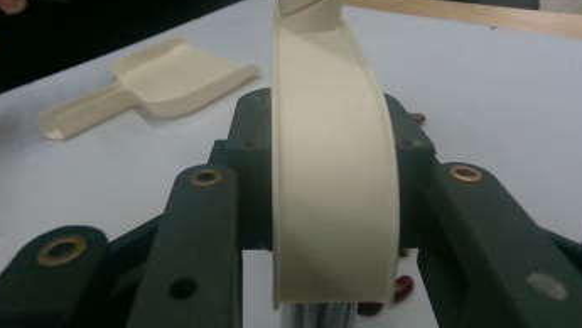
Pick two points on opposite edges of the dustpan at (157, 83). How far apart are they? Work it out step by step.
Physical size ≈ 18.3 cm
Opposite edges: (41, 129), (222, 59)
Size in the image = √((222 − 41)² + (129 − 59)²) = 194 px
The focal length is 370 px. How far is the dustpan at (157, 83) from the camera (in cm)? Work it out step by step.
Depth = focal length × physical size / size in the image = 370 × 18.3 / 194 = 34.9 cm
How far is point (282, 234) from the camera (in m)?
0.07
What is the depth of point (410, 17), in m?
0.40
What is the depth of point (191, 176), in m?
0.07
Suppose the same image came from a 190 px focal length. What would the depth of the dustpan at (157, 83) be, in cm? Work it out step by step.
Depth = focal length × physical size / size in the image = 190 × 18.3 / 194 = 17.9 cm
